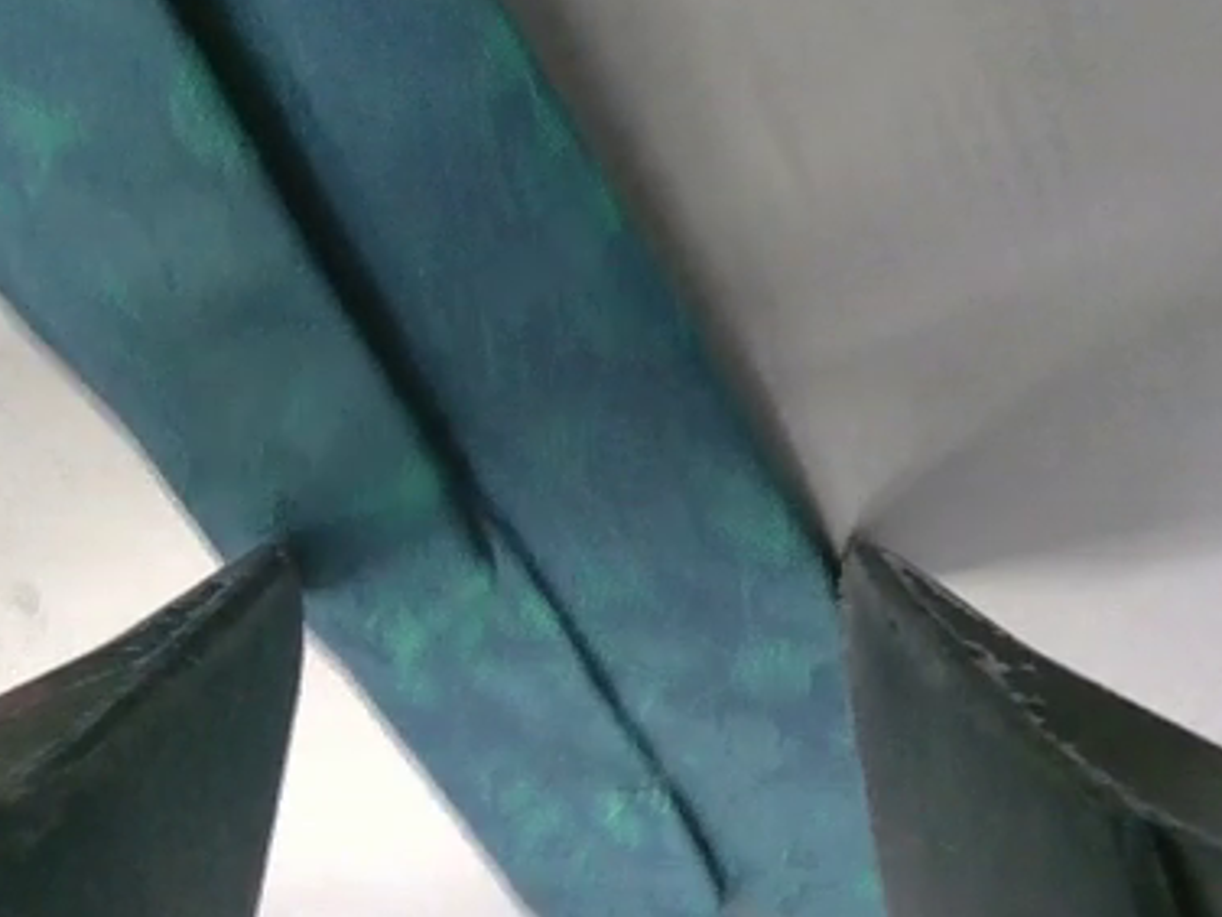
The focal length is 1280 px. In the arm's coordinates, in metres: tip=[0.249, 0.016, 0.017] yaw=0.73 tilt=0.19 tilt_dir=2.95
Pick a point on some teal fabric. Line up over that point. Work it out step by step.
Teal fabric: at (596, 642)
Where the gripper would land: (569, 576)
Error right in the image ~ 0.004 m
Error up in the image ~ -0.013 m
Image right, in the arm's axes = (cos(yaw), sin(yaw)) = (cos(0.73), sin(0.73)) = (0.745, 0.667)
Image up, in the arm's axes = (-sin(yaw), cos(yaw)) = (-0.667, 0.745)
Move = error right * image right + error up * image up = 0.004 * (0.745, 0.667) + (-0.013) * (-0.667, 0.745) = (0.012, -0.007) m
Target = tip + move = (0.249, 0.016) + (0.012, -0.007) = (0.261, 0.009) m
Distance to move = sqrt(0.012**2 + (-0.007)**2) = 0.014 m
Lined up before the move (within 0.02 m)? 0.014 < 0.02, so yes
